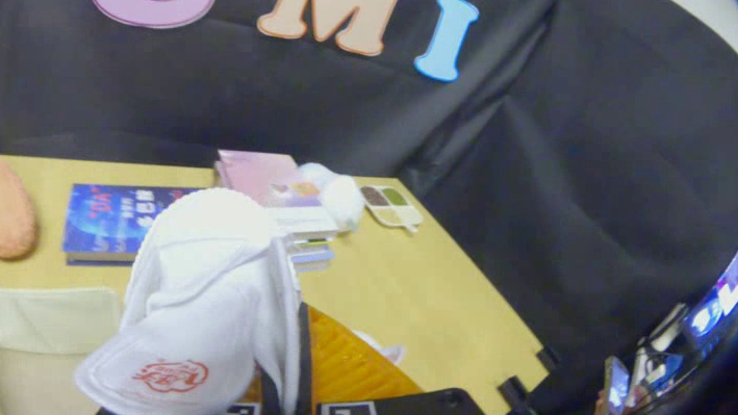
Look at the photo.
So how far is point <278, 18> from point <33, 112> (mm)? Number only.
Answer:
601
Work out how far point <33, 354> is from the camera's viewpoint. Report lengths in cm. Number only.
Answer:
20.5
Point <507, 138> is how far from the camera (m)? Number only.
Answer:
1.178
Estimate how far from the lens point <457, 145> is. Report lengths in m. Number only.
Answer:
1.185
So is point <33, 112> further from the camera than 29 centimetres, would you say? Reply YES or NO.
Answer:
YES
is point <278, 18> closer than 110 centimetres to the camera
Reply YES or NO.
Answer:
YES
